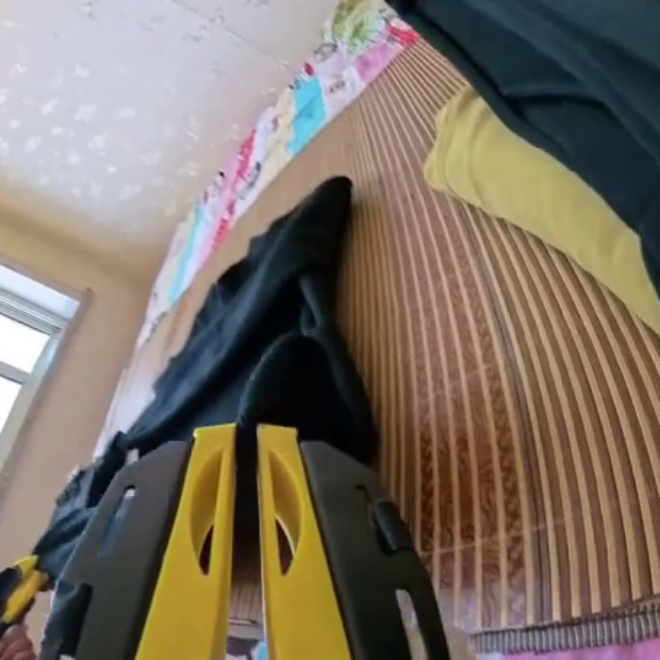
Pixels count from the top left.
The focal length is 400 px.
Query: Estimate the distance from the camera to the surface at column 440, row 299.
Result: 325mm.
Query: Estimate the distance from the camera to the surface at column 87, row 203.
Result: 1845mm.
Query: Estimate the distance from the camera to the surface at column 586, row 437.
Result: 176mm.
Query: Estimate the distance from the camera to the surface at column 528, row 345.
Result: 234mm.
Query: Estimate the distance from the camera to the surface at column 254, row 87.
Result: 1509mm.
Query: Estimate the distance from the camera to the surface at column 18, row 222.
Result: 1853mm.
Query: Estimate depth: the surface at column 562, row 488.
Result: 170mm.
